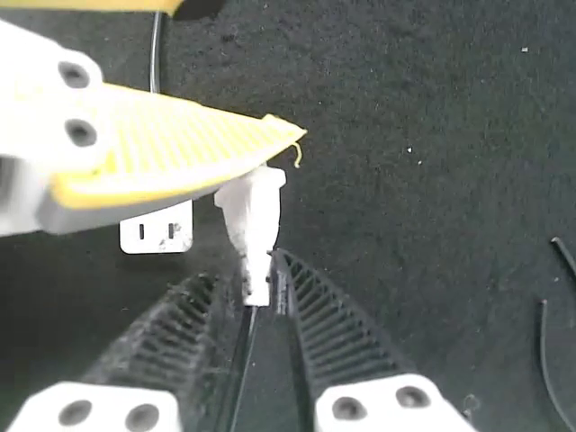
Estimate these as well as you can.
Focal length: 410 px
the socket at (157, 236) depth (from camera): 173 mm
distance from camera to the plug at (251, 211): 128 mm
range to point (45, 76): 69 mm
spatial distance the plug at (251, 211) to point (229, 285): 26 mm
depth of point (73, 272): 185 mm
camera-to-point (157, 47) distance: 186 mm
